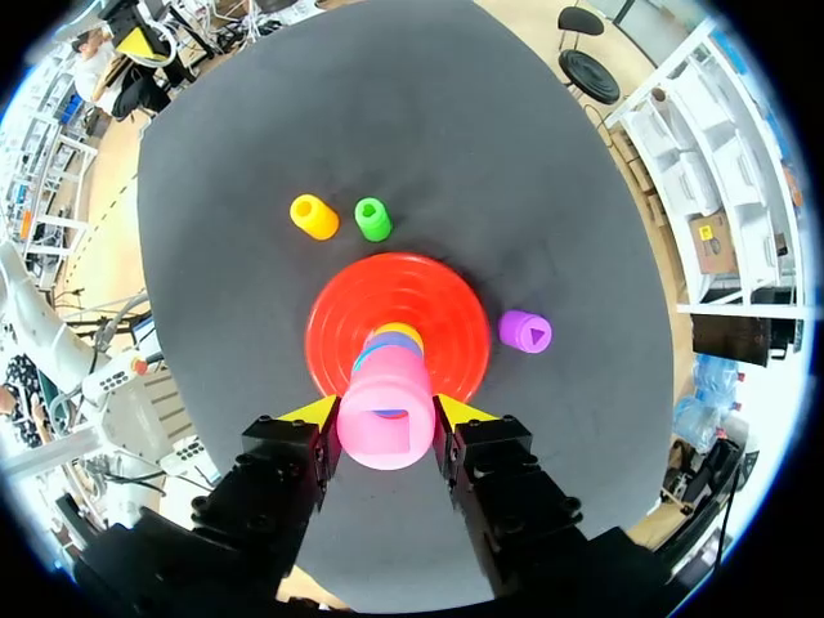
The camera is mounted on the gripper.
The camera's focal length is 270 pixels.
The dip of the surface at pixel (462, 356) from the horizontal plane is 3 degrees.
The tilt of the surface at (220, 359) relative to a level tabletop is 0 degrees.
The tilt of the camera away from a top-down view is 2 degrees.
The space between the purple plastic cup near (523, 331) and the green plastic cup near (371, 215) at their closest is 131 millimeters.
